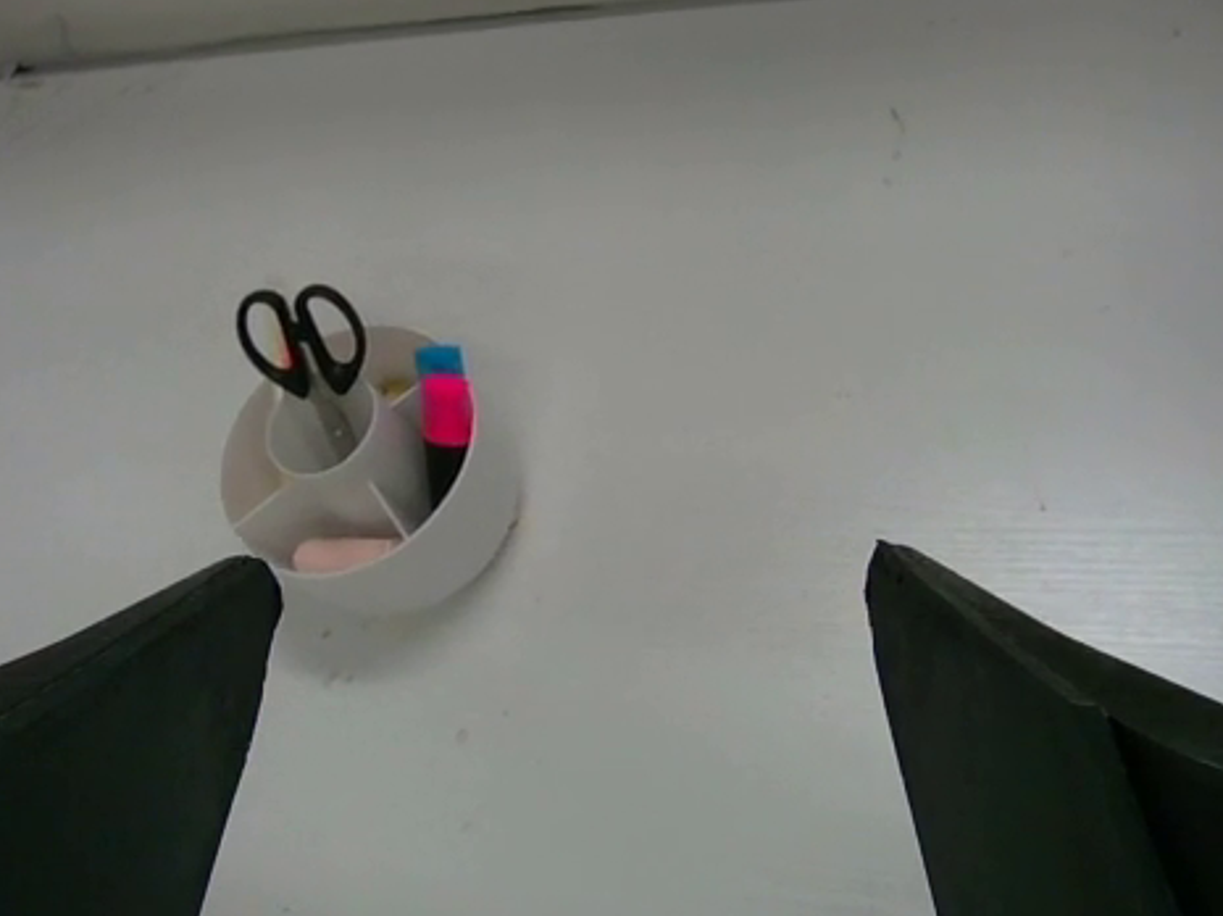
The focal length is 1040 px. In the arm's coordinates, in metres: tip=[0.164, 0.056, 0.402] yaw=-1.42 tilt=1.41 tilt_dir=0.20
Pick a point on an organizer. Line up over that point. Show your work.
Organizer: at (280, 496)
Spot straight below the gripper: (822, 897)
Error right in the picture ≈ -0.247 m
Error up in the picture ≈ 0.187 m
Picture right, in the arm's axes = (cos(yaw), sin(yaw)) = (cos(-1.42), sin(-1.42)) = (0.150, -0.989)
Picture up, in the arm's axes = (-sin(yaw), cos(yaw)) = (0.989, 0.150)
Move = error right × picture right + error up × picture up = -0.247 × (0.150, -0.989) + 0.187 × (0.989, 0.150) = (0.148, 0.272) m
Target = tip + move = (0.164, 0.056) + (0.148, 0.272) = (0.312, 0.328) m
Distance to move = √(0.148² + 0.272²) = 0.310 m
Lined up before the move (within 0.02 m)? 0.310 ≥ 0.02, so no
